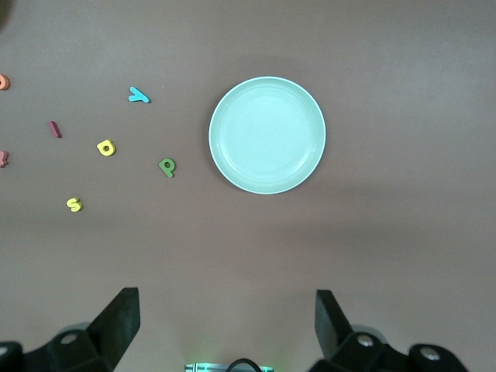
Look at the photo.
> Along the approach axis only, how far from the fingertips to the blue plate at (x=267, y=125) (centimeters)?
Approx. 37.6 cm.
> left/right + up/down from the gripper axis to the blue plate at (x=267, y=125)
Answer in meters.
Shift 0.045 m right and 0.124 m up.
